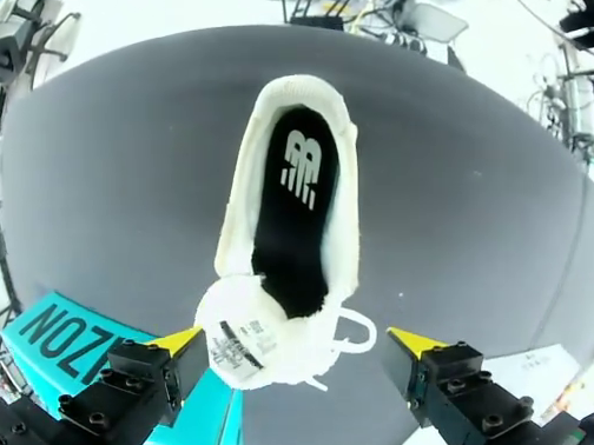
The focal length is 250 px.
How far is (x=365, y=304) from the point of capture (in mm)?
262

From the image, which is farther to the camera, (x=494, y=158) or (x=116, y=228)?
(x=116, y=228)

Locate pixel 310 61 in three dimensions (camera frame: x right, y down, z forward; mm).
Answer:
(13, -158, 207)

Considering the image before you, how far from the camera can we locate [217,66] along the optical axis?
8.22 inches

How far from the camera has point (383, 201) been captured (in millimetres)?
235

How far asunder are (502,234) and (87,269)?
57.4cm

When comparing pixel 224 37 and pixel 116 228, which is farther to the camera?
pixel 116 228

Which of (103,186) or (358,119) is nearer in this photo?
(358,119)

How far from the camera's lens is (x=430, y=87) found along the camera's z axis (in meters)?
0.21

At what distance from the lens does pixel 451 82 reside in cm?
20.2

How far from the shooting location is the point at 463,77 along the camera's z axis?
19.9cm

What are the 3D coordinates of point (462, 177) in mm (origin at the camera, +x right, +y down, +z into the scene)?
(179, -53, 225)

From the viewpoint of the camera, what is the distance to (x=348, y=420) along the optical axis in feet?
1.04

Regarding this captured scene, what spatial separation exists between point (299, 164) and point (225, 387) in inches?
10.23

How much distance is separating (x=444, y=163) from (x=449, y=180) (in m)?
0.02

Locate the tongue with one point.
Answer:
(257, 338)

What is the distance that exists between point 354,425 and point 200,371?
0.40 metres

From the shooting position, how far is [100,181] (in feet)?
0.78
